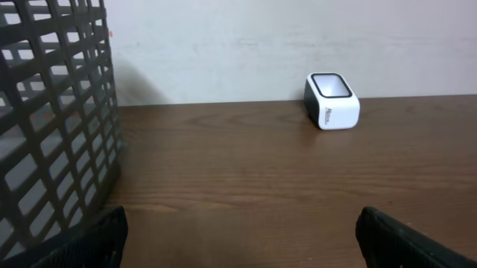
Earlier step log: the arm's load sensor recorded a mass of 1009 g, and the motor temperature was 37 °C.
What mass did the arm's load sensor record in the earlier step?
The load sensor recorded a mass of 1009 g.
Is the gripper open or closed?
It is open.
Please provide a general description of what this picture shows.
The picture shows a brown wooden surface against a white wall, with a small white and black object near the back, a dark lattice-sided container on the left, and two dark gripper fingers at the bottom edge.
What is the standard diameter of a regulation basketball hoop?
18 inches (about 46 cm)
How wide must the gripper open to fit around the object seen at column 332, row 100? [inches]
Best guess: 4.7 inches.
